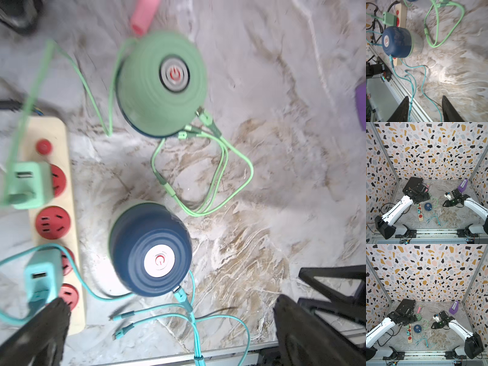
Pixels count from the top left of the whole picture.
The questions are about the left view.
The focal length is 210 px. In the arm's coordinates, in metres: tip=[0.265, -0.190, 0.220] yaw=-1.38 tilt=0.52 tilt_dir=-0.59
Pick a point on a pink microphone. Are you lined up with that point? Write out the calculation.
Pink microphone: pixel (143, 14)
Where the gripper would land: (130, 237)
Error right in the picture ~ 0.038 m
Error up in the picture ~ 0.237 m
Picture right, in the arm's axes = (cos(yaw), sin(yaw)) = (cos(-1.38), sin(-1.38)) = (0.190, -0.982)
Picture up, in the arm's axes = (-sin(yaw), cos(yaw)) = (0.982, 0.190)
Move = error right * picture right + error up * picture up = 0.038 * (0.190, -0.982) + 0.237 * (0.982, 0.190) = (0.240, 0.008) m
New position = tip + move = (0.265, -0.190) + (0.240, 0.008) = (0.505, -0.182) m
Length of the move = sqrt(0.240**2 + 0.008**2) = 0.240 m
Lined up (within 0.02 m)? 0.240 >= 0.02, so no
